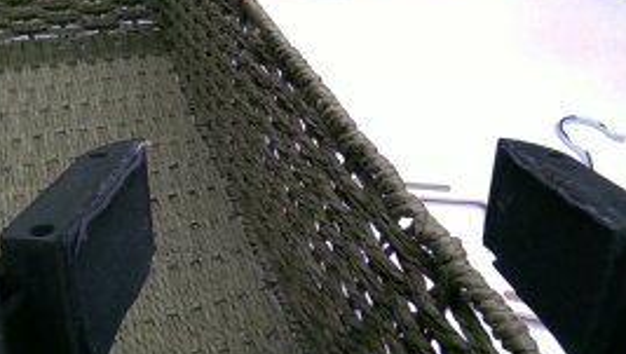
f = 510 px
Query: Range to the spot at pixel (390, 188)? (Unit: centimetres)
Result: 15.1 centimetres.
Query: closer one? the spot at pixel (561, 94) / the spot at pixel (362, 341)
Result: The spot at pixel (362, 341).
Query: Please identify which of the spot at pixel (62, 78) and the spot at pixel (303, 244) is nearest the camera.
Result: The spot at pixel (303, 244).
